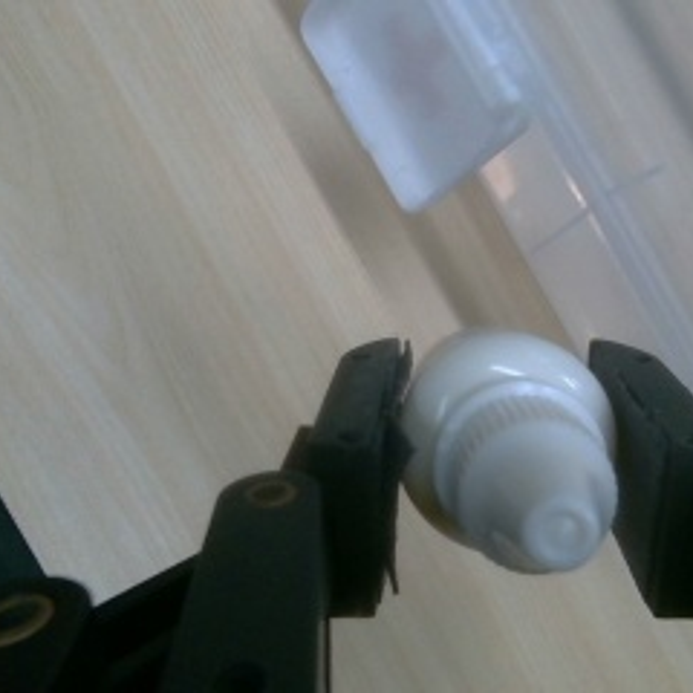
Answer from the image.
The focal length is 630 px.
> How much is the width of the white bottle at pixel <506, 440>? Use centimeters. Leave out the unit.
2.6
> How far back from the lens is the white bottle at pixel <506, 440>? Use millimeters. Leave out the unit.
74
